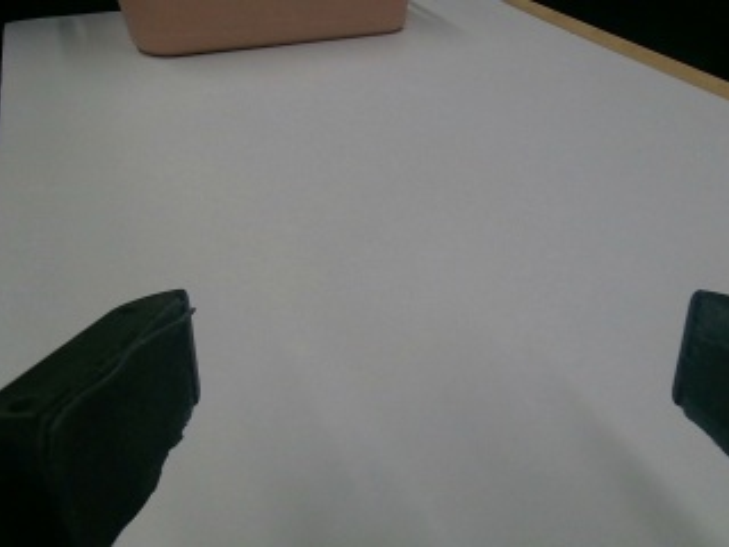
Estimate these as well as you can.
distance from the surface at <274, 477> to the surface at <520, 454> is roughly 77 mm
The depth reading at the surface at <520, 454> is 155 mm.
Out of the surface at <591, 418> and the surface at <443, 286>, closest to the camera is the surface at <591, 418>.
